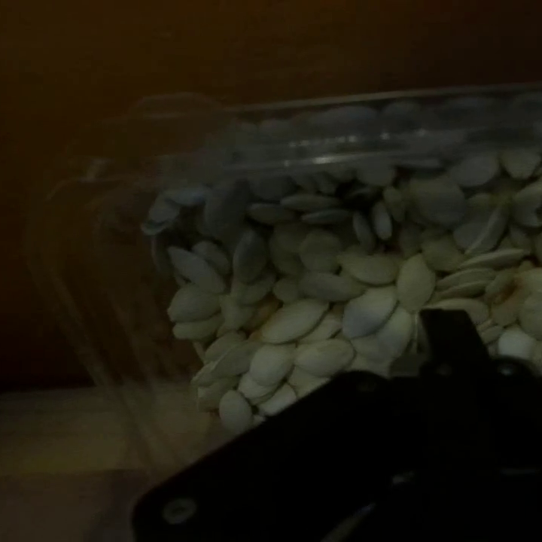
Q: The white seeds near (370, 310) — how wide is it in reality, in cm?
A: 1.2 cm
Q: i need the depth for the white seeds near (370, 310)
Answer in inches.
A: 6.7 in
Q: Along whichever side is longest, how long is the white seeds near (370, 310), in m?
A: 0.020 m
